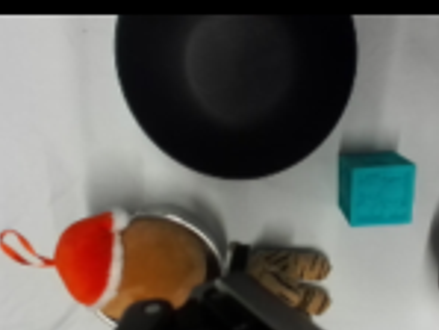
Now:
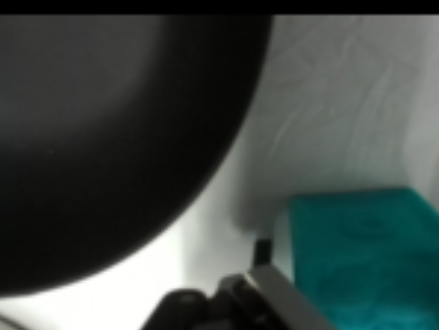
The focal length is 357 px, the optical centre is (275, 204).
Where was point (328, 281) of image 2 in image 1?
[357, 177]
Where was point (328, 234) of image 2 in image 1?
[355, 163]
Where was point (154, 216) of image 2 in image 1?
[302, 150]
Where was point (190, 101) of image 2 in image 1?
[304, 111]
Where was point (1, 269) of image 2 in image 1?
[242, 170]
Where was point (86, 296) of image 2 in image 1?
[235, 201]
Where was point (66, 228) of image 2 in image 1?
[258, 158]
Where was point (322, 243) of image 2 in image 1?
[354, 165]
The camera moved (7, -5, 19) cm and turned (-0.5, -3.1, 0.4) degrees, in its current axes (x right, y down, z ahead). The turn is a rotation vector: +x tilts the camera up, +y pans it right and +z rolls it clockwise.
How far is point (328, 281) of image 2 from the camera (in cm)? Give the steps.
Same point in image 1: (357, 177)
Lens distortion: small
Without the rotation = (357, 177) rotated by (0.5, 3.1, -0.4) degrees = (377, 173)
Parallax in y = 173 - 281 = -108 px
Pixels from centre = 173 - 204 = -31 px
Depth = (focal length * move down - pixels from centre * move ahead) / parallax = (357 * (-5) - (-31) * 19) / (-108) = (-1785 - (-589)) / (-108) = -1196 / (-108) = 11.1 cm
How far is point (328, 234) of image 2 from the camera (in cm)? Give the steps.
Same point in image 1: (355, 163)
Lens distortion: small
Without the rotation = (355, 163) rotated by (0.5, 3.1, -0.4) degrees = (375, 159)
Parallax in y = 159 - 234 = -75 px
Pixels from centre = 159 - 204 = -45 px
Depth = (focal length * move down - pixels from centre * move ahead) / parallax = (357 * (-5) - (-45) * 19) / (-75) = (-1785 - (-855)) / (-75) = -930 / (-75) = 12.4 cm
